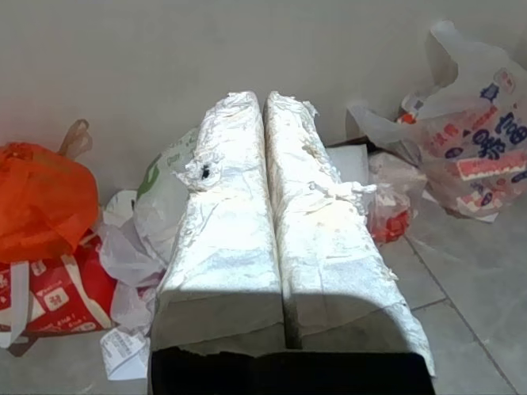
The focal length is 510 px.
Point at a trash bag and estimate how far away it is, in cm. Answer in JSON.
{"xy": [479, 131], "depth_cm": 90.6}
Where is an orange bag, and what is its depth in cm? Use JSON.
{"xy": [11, 206], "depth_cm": 71.1}
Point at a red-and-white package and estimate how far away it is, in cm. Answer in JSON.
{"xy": [71, 284], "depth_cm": 80.8}
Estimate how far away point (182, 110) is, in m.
0.92
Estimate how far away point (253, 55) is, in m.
0.89
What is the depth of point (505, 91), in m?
0.91
